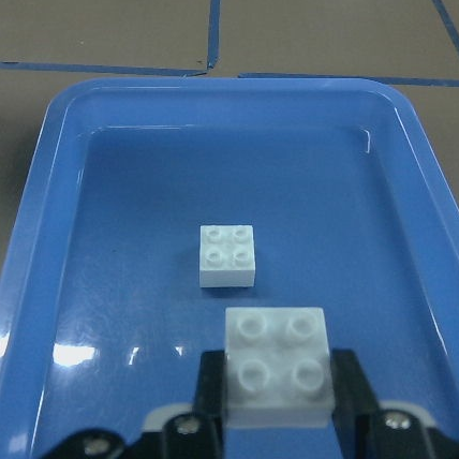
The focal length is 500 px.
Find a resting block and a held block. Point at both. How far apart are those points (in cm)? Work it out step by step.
Resting block: at (227, 254), depth ~ 28.7 cm
Held block: at (278, 369), depth ~ 14.9 cm
Difference across the image ~ 2.8 cm
Depth difference = 28.7 - 14.9 = 13.8 cm
Distance = sqrt(difference across the image**2 + depth difference**2) = sqrt(2.8**2 + 13.8**2) = 14.1 cm
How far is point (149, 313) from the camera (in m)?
0.282
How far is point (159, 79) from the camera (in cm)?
37.1
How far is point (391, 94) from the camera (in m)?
0.373
